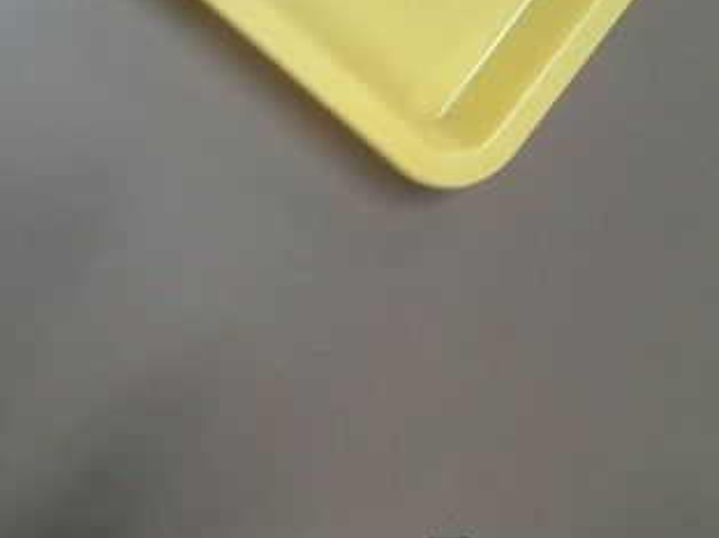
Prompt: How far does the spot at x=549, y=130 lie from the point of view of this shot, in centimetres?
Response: About 42.1 cm

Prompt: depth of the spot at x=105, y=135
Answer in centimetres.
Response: About 34.0 cm

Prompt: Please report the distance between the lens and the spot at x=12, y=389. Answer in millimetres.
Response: About 349 mm

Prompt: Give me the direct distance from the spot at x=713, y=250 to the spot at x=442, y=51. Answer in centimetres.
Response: About 18.2 cm

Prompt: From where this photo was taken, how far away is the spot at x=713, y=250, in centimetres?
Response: About 47.4 cm

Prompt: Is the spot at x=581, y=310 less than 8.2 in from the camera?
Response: No

